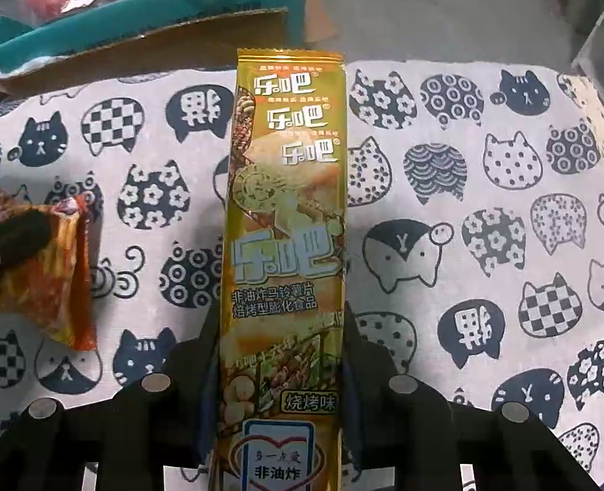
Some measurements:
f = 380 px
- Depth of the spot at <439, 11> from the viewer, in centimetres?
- Somewhere near 81.5 centimetres.
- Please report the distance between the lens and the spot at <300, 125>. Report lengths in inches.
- That's 4.7 inches.
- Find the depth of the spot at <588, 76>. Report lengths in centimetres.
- Roughly 75.2 centimetres from the viewpoint.
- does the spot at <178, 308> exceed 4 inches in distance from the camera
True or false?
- True.
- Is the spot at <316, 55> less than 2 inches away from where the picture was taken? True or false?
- False.
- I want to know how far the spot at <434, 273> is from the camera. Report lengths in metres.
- I'd say 0.184 metres.
